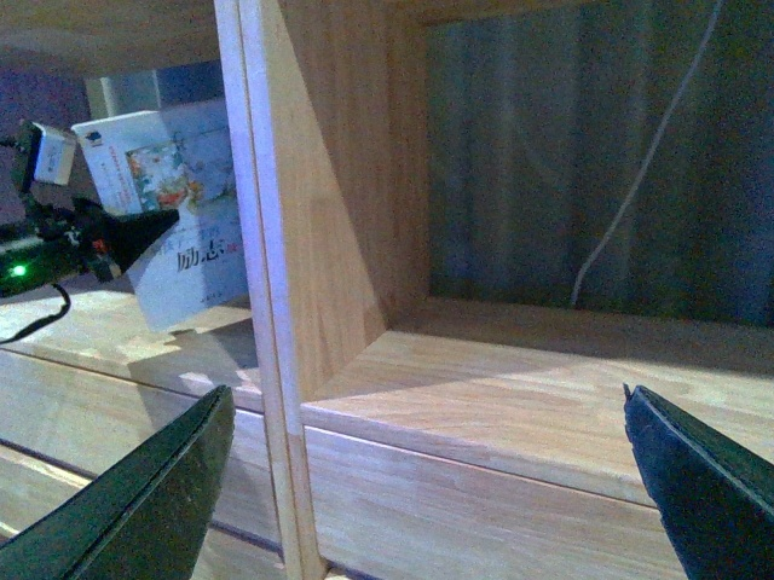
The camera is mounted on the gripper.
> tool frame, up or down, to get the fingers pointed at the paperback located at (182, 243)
down
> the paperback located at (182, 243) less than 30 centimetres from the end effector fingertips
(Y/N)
N
